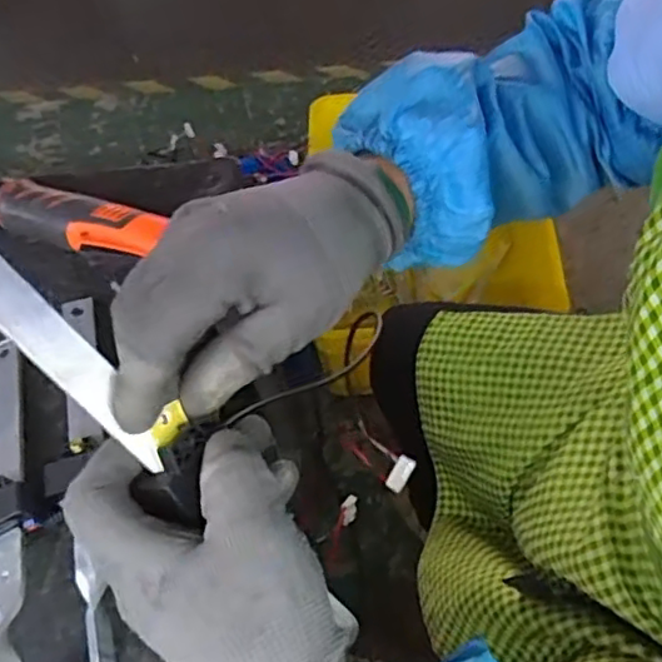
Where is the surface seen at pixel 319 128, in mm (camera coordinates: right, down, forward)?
(-21, -413, 1475)

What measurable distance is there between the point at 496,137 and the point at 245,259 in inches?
5.76

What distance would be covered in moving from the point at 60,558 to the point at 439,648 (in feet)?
1.114

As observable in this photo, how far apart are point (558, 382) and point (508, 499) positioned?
117mm

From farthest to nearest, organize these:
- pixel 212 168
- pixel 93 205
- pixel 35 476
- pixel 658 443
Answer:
pixel 212 168 > pixel 93 205 > pixel 35 476 > pixel 658 443

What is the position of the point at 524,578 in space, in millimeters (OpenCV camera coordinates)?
(141, 180, 510)

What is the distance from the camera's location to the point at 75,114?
6.357 feet

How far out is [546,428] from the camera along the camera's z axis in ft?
1.957

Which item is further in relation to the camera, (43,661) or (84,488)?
(43,661)

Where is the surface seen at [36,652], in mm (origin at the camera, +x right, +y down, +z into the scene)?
(-155, 170, 390)

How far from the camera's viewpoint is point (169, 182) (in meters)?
0.584

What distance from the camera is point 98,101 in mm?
1967

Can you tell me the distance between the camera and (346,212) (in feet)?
1.023

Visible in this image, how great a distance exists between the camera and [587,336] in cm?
62.3

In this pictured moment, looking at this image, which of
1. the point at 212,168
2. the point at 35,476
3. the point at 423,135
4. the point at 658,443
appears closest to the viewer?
the point at 658,443

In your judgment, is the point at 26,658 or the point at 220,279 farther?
the point at 26,658

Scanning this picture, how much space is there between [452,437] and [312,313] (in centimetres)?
42.3

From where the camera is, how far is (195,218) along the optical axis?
0.981 feet

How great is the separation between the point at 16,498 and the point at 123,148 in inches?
59.35

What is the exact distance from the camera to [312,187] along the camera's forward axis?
1.043 feet

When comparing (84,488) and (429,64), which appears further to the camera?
(429,64)

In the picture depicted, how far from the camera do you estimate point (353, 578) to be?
43.53 inches

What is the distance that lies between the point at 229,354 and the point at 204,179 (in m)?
0.307
